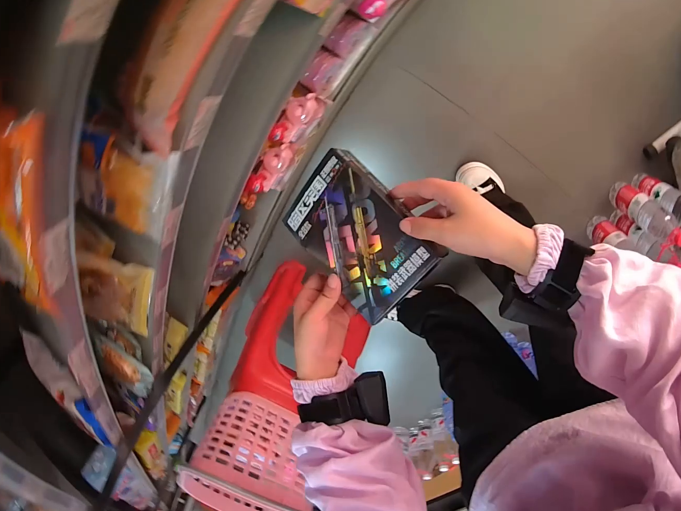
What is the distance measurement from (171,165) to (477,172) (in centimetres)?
67.4

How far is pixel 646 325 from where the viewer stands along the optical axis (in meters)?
0.146

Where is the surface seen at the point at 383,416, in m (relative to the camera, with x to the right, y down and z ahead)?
(0.041, 0.182, 0.327)

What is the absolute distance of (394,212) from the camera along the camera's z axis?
306 millimetres

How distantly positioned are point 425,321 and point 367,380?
1.713 ft

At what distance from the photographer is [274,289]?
0.948m

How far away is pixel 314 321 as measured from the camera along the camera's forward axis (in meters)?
0.343

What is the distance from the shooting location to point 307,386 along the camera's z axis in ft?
1.084

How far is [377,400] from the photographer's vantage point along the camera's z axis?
33.1 cm

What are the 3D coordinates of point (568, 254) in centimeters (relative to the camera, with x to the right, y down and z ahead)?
(17.4, -0.1, 20.1)

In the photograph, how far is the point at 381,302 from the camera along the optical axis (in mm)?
332

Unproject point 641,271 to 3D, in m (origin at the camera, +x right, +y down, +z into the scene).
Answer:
(0.243, 0.014, 0.176)

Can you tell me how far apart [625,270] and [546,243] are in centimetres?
7.2

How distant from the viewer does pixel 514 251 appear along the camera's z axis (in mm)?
220

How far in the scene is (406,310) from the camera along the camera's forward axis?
0.913 meters
